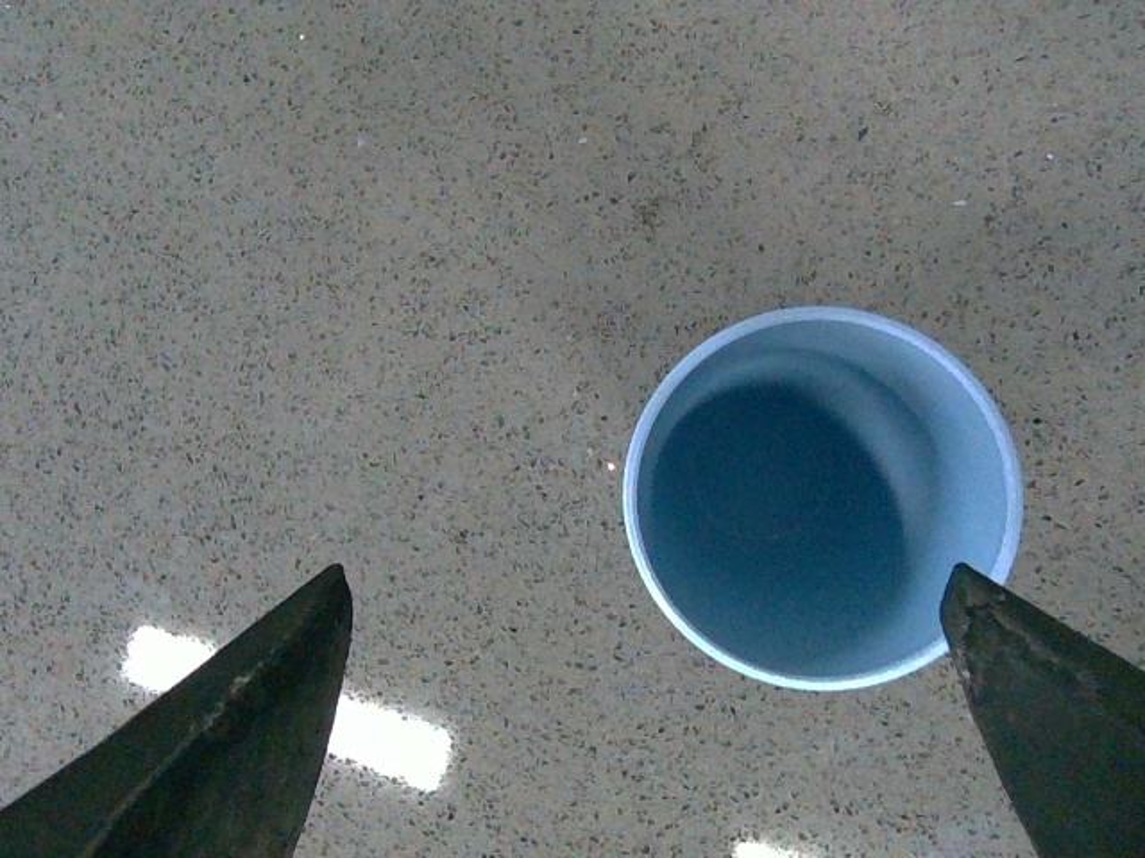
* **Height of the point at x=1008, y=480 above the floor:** 4 inches
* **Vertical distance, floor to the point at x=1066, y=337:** 0 inches
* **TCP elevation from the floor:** 6 inches
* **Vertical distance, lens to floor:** 10 inches
